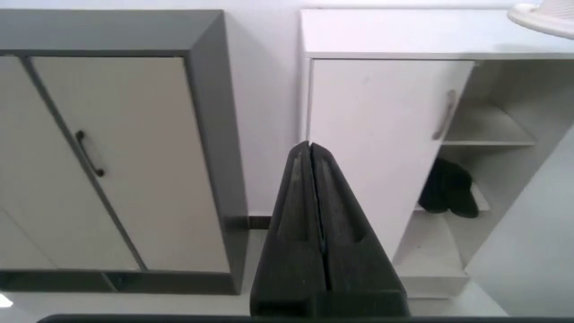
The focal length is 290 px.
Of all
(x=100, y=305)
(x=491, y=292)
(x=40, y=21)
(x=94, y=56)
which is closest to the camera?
(x=94, y=56)

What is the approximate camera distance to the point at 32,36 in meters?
0.488

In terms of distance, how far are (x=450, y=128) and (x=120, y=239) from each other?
78.5 cm

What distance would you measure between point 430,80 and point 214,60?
374 millimetres

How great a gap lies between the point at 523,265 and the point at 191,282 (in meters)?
0.818

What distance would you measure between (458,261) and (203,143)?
763 mm

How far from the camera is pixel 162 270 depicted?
80.8 cm

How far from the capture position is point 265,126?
812 millimetres

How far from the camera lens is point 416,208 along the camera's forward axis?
28.67 inches

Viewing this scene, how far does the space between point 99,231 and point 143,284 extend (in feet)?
0.866

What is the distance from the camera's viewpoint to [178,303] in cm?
88.7

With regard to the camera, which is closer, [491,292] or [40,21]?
[40,21]

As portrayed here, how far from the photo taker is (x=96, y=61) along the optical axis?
17.24 inches

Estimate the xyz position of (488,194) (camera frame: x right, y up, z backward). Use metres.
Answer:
(0.493, -0.071, -0.719)

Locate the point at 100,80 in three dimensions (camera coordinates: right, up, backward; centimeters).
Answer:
(-27.9, 12.8, -45.7)

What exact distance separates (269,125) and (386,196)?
363mm

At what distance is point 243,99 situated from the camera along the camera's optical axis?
762mm

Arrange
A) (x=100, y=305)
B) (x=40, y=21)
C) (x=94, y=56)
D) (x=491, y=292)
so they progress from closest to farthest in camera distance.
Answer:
(x=94, y=56) → (x=40, y=21) → (x=491, y=292) → (x=100, y=305)

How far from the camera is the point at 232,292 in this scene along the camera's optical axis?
882 mm

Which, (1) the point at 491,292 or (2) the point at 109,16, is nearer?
(2) the point at 109,16

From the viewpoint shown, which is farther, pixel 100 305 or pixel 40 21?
pixel 100 305

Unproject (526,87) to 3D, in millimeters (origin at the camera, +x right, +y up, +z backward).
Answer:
(491, 156, -602)

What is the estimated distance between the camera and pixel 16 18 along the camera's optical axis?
586 millimetres
